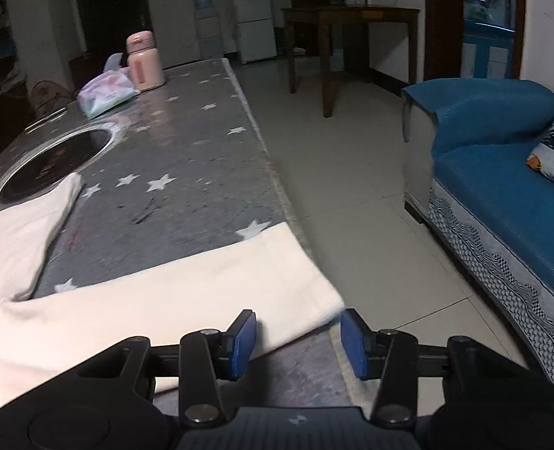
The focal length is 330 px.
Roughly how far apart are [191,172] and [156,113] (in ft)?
0.911

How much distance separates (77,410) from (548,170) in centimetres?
113.8

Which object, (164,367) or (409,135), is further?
(409,135)

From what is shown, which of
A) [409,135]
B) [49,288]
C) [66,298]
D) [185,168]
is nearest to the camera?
[66,298]

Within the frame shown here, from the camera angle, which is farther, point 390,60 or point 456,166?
point 390,60

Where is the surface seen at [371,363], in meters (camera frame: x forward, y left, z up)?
(0.090, -0.028, -0.042)

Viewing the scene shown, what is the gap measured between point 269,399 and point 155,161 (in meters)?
0.303

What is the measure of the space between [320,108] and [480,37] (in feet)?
5.055

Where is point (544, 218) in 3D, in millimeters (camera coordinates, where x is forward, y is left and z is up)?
(621, -669, 24)

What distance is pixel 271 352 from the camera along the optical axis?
0.158 meters

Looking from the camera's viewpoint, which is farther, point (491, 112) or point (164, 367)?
point (491, 112)

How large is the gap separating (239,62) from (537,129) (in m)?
4.080

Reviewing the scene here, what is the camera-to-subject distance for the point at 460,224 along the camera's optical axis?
0.840 m

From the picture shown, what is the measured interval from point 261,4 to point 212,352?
180.11 inches

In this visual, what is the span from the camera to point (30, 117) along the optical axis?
296.6 centimetres

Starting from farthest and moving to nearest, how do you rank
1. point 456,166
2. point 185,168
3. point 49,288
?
point 456,166 → point 185,168 → point 49,288

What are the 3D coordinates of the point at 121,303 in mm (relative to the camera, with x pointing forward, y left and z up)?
(183, 98, -48)

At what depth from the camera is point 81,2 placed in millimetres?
3189

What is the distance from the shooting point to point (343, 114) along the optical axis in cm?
218.2

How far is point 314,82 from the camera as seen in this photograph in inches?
116.26

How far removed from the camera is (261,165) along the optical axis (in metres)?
0.313

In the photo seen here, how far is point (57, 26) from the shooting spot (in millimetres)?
2835

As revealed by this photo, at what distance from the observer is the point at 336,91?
104.00 inches
